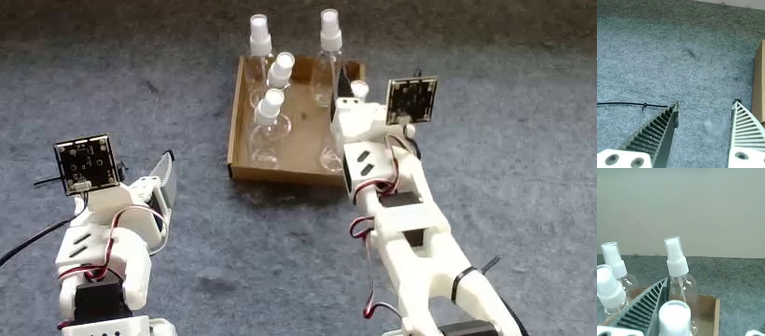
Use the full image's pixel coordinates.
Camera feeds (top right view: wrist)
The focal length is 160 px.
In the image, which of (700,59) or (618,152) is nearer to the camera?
(618,152)

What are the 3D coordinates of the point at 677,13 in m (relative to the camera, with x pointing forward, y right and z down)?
(0.369, -0.008, -0.163)

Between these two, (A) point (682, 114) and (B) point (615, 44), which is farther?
(B) point (615, 44)

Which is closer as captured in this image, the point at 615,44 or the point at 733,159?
the point at 733,159

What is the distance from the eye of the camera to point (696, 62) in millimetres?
285

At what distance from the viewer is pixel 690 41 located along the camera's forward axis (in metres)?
0.32

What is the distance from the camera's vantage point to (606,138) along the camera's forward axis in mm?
212

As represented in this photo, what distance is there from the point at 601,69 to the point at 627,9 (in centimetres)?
18.4

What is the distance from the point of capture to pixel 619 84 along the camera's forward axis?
259mm

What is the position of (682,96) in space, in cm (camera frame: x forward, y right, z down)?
(24.7, 0.3, 1.9)

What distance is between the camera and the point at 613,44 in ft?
1.03

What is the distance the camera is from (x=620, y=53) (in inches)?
11.75

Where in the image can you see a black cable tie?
(631, 103)

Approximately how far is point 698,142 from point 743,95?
10.4 centimetres

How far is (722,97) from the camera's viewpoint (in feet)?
0.81

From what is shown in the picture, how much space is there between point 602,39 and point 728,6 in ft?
0.98

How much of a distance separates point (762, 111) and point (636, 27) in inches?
11.45

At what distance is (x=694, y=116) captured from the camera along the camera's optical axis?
0.23 m
